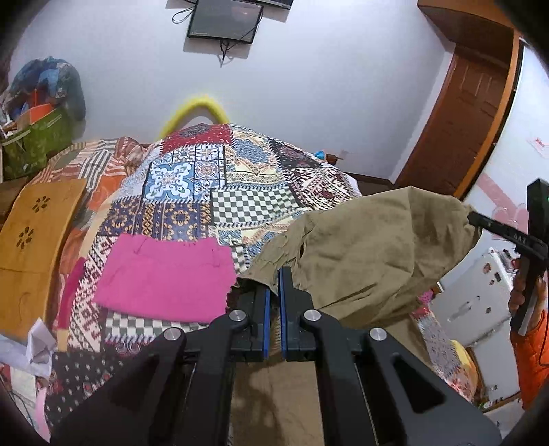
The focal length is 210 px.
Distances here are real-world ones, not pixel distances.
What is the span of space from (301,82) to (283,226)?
1.260 meters

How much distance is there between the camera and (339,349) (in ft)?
0.194

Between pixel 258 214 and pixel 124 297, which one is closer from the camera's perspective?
pixel 124 297

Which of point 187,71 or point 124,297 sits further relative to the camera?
point 187,71

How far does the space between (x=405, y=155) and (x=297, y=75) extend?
60.81 inches

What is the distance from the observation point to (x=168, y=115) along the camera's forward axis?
1125 millimetres

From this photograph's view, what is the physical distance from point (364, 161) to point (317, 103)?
85.1cm

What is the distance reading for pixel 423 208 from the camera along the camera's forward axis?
180mm

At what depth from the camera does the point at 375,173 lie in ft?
6.904

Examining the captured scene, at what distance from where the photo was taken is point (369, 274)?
0.147 meters

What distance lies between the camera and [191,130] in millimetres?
635

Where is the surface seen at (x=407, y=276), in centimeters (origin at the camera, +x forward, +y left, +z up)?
(14.5, -10.9, -4.5)

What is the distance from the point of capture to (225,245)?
396 mm

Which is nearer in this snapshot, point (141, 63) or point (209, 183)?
point (209, 183)

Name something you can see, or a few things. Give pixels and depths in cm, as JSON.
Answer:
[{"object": "bed", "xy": [220, 192], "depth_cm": 50.4}]

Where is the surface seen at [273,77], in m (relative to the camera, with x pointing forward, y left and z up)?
(1.157, 0.016, 0.954)

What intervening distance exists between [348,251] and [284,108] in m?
1.452

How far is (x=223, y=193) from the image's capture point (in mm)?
506
